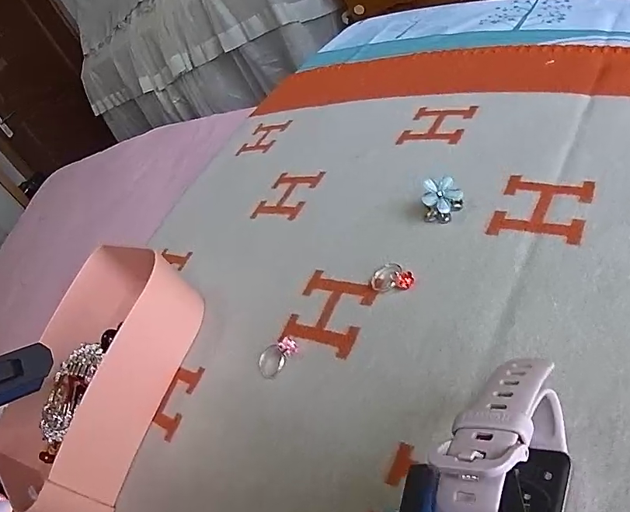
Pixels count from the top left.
In this picture, how far from the camera is the pink box at <125, 391>? No need to be exact.
Answer: 24cm
Which is at less depth: the spot at pixel <619, 484> or the spot at pixel <327, 448>?
Answer: The spot at pixel <619, 484>
Less than 10cm between the lens and the red stone at <401, 279>? (Y/N)
Answer: N
How far from the camera would you say the spot at pixel <286, 442> is? No need to be exact.
Answer: 20cm
Need depth of the blue flower brooch at <442, 198> from the camera. No need to be exact.
Answer: 23cm
Okay, the pale pink watch at <499, 424> versus the pink stone at <276, 357>: which one's closer to the camera?
Answer: The pale pink watch
Along the viewing direction, how far away is the spot at pixel <596, 439>? No need to be exact.
Answer: 13cm
